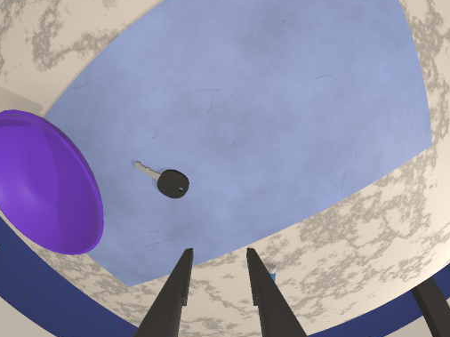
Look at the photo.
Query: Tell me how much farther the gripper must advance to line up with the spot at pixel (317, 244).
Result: Roughly 10.9 cm ahead of the tips.
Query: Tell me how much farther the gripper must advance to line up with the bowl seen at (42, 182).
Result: Roughly 9.3 cm ahead of the tips.
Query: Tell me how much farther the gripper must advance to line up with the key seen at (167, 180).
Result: Roughly 9.1 cm ahead of the tips.
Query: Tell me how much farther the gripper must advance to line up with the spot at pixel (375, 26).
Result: Roughly 6.9 cm ahead of the tips.
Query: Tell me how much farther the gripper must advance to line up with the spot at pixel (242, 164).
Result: Roughly 9.1 cm ahead of the tips.
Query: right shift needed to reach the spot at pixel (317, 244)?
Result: Yep
